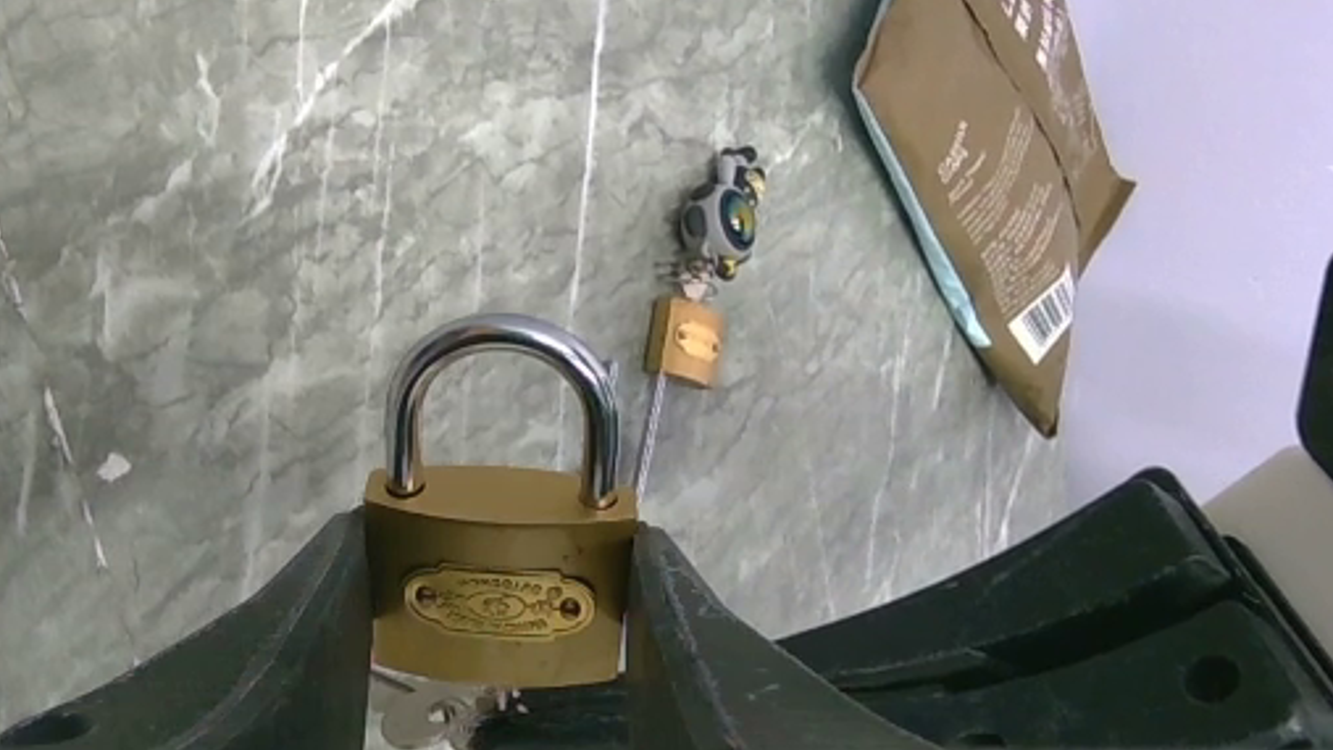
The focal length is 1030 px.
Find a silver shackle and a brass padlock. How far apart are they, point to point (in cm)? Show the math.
Silver shackle: pixel (487, 332), depth ≈ 13.3 cm
Brass padlock: pixel (498, 564), depth ≈ 13.9 cm
Gap across the image ≈ 3.1 cm
Depth gap = 13.9 - 13.3 = 0.6 cm
Straight-line distance = sqrt(gap across the image^2 + depth gap^2) = sqrt(3.1^2 + 0.6^2) = 3.2 cm
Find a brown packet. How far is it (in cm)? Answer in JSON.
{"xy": [971, 96], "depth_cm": 45.5}
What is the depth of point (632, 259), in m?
0.342
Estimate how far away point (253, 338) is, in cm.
24.4
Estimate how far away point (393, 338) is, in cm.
27.3
